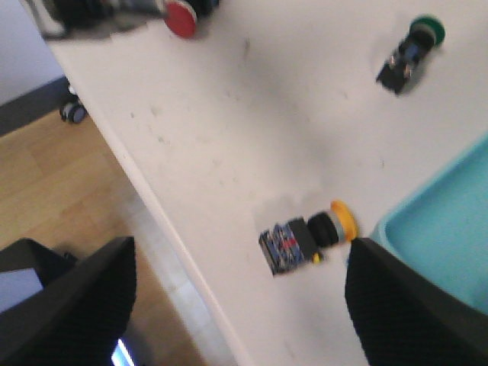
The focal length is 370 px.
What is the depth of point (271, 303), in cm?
32.1
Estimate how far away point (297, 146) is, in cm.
38.5
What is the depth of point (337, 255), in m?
0.34
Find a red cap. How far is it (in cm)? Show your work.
Pixel: (180, 19)
Opposite edges: (165, 19), (196, 19)
Apparent size = 196 - 165 = 31 px
Actual size ~ 3.5 cm
Distance from the camera = focal length * actual size / apparent size = 370 * 3.5 / 31 = 41.8 cm
